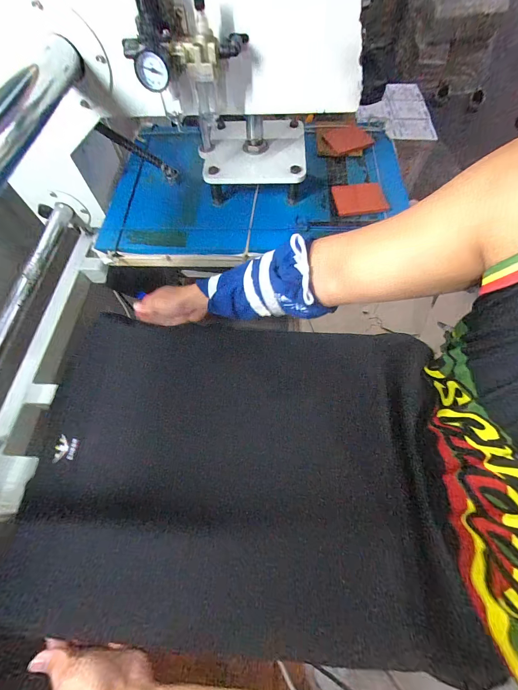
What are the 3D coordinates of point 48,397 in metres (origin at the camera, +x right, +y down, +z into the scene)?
(-0.432, 0.106, 0.600)

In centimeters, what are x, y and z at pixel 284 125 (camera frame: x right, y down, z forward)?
(5.2, -45.0, 57.9)

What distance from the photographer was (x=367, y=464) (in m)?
0.46

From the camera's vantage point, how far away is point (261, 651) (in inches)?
14.32

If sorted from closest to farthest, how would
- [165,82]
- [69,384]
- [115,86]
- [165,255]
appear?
[165,82], [115,86], [69,384], [165,255]

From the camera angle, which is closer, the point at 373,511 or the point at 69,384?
the point at 373,511

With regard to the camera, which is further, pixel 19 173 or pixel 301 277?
pixel 19 173

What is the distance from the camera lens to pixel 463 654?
0.36m

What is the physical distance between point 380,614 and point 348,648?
0.174 feet

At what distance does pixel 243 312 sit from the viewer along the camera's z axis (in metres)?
0.45

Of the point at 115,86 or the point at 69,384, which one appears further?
the point at 69,384

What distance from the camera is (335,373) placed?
0.51 metres

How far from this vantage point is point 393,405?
47.8 centimetres

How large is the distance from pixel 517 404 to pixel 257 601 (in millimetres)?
379

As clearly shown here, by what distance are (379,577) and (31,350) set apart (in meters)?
0.77

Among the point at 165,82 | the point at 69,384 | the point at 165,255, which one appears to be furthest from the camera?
the point at 165,255

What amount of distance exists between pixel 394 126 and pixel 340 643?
1600mm

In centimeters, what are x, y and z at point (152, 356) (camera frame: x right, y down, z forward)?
(-18.8, 1.8, 51.6)

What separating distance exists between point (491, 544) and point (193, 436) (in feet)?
1.23

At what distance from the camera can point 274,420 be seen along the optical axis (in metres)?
0.50

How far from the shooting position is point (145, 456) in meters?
0.47

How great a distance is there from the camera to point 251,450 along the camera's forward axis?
1.594 ft

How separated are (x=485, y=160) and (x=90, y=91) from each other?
518 mm
